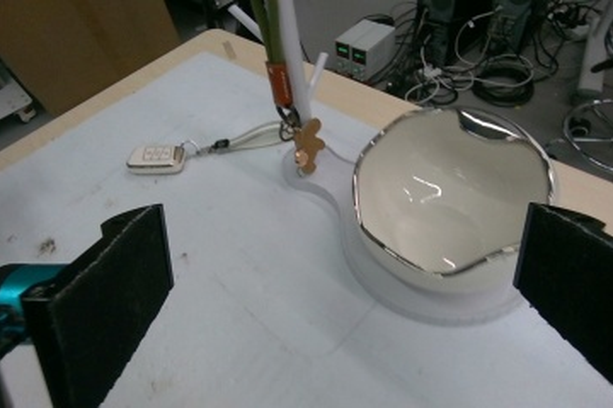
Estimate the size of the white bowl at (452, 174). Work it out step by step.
Physical size ≈ 12.2 cm
Edge pixels: (355, 200), (552, 200)
Apparent size = 552 − 355 = 197 px
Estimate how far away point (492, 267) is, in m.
0.22
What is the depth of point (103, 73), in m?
1.72
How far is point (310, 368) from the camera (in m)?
0.27
